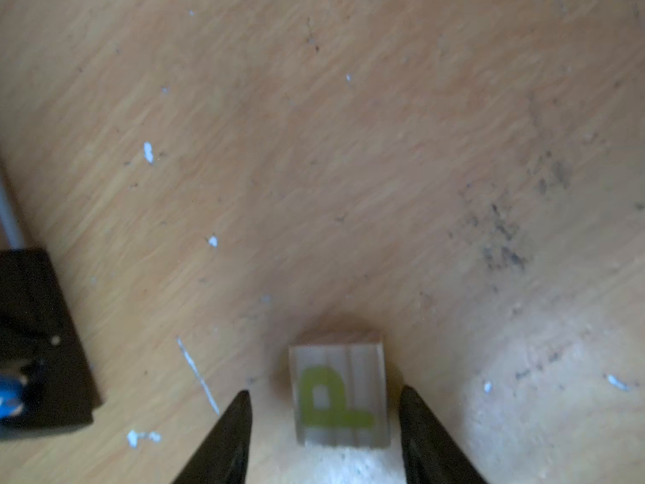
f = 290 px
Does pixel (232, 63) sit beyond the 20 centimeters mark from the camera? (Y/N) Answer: N
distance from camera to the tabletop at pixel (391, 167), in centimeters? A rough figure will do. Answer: 10 centimeters
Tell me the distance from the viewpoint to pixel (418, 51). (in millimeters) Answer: 97 millimeters
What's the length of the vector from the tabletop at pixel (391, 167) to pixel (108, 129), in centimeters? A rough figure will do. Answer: 12 centimeters
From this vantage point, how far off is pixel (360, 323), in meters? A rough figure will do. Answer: 0.10 meters
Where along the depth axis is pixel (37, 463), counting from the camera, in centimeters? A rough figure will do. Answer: 13 centimeters
